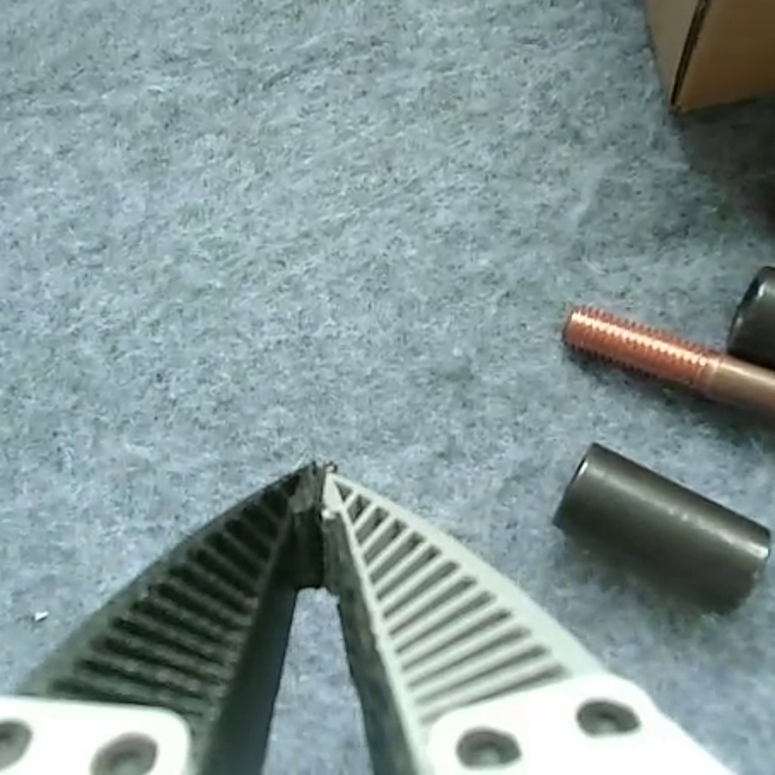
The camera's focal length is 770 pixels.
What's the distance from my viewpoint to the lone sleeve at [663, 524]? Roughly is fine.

The lone sleeve at [663, 524] sits 14 cm from the camera.

